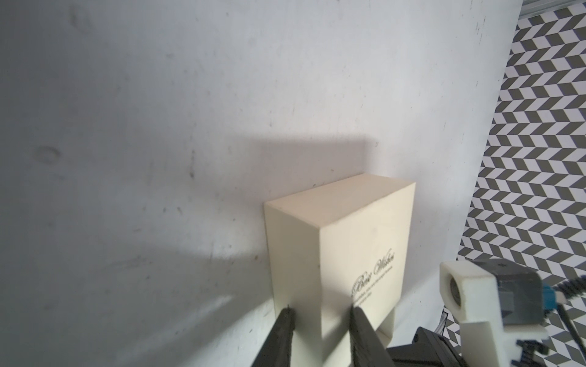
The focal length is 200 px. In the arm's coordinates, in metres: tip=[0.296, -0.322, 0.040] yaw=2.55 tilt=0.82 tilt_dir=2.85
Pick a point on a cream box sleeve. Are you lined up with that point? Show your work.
Cream box sleeve: pixel (357, 242)
Spot straight below the gripper: (305, 309)
Error right in the picture ~ 0.013 m
Error up in the picture ~ 0.033 m
Picture right, in the arm's axes = (cos(yaw), sin(yaw)) = (cos(2.55), sin(2.55)) = (-0.830, 0.558)
Picture up, in the arm's axes = (-sin(yaw), cos(yaw)) = (-0.558, -0.830)
Move = error right * picture right + error up * picture up = 0.013 * (-0.830, 0.558) + 0.033 * (-0.558, -0.830) = (-0.029, -0.020) m
Target = tip + move = (0.296, -0.322) + (-0.029, -0.020) = (0.267, -0.342) m
Length of the move = sqrt((-0.029)**2 + (-0.020)**2) = 0.035 m
Lined up (within 0.02 m)? 0.035 >= 0.02, so no
